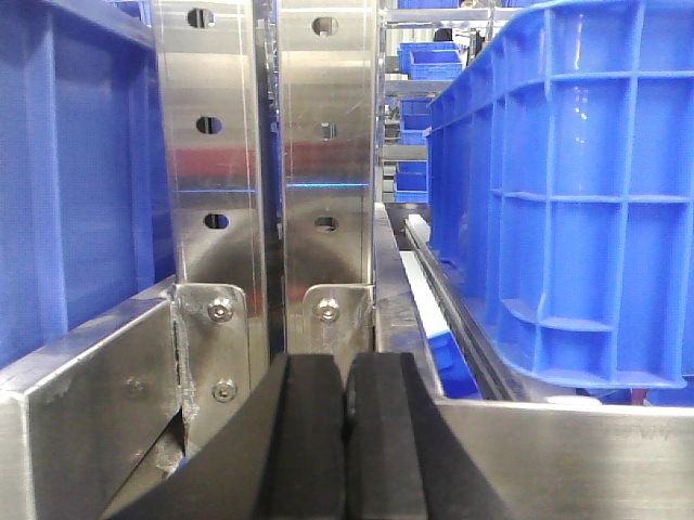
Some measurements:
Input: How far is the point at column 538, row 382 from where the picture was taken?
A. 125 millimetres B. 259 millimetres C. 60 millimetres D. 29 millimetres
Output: B
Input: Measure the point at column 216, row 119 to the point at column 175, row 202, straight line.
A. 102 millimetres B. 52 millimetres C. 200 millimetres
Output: B
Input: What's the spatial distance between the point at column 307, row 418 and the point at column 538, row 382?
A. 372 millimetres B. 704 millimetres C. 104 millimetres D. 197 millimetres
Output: D
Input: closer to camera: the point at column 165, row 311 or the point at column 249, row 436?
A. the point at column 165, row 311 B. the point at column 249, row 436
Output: B
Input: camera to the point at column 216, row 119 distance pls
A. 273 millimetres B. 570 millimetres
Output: A
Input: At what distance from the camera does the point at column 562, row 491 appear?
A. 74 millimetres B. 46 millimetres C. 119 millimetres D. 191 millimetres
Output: D
